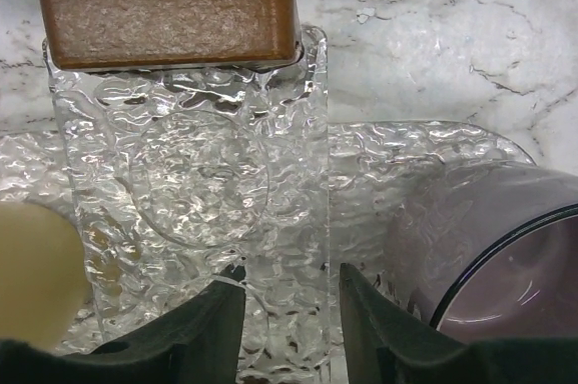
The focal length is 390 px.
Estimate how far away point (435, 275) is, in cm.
10.4
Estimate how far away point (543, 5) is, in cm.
15.7
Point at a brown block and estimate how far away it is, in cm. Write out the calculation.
Location: (103, 25)
Endpoints: (45, 26), (299, 26)
Size in the image = 299 - 45 = 254 px
Real size: about 5.9 cm
Depth = focal length * real size / size in the image = 390 * 5.9 / 254 = 9.1 cm
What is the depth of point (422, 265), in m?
0.114
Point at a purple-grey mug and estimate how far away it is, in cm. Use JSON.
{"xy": [535, 218], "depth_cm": 8.9}
